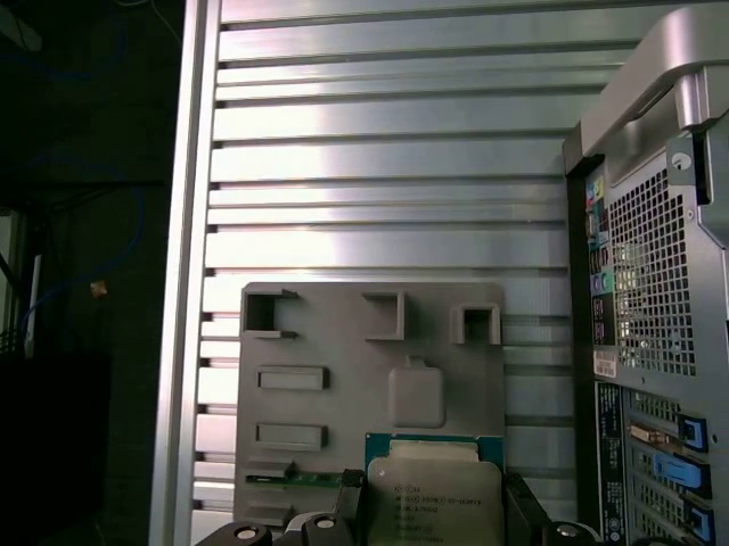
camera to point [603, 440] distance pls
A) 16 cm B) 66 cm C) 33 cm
C
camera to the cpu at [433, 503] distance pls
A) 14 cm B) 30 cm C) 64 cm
A
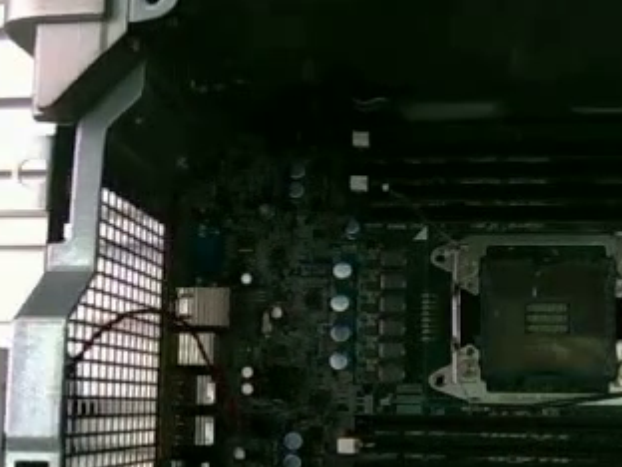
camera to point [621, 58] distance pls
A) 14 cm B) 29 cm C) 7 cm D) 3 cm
B
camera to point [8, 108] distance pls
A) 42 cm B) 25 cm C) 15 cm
A
